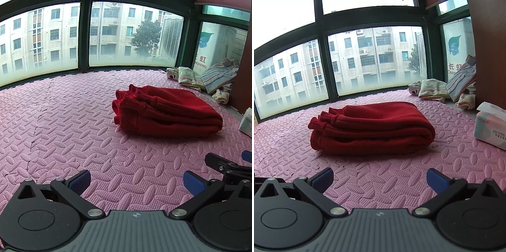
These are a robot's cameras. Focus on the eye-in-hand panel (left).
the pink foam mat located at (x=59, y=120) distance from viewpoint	13.0 inches.
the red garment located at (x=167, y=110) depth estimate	10.9 inches.
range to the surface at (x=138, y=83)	22.6 inches.
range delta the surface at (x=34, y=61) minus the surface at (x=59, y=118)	10.0 inches.
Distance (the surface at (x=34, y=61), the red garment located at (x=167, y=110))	28.5 inches.
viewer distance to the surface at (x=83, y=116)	13.7 inches.
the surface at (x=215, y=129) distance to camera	11.4 inches.
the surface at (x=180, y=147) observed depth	10.7 inches.
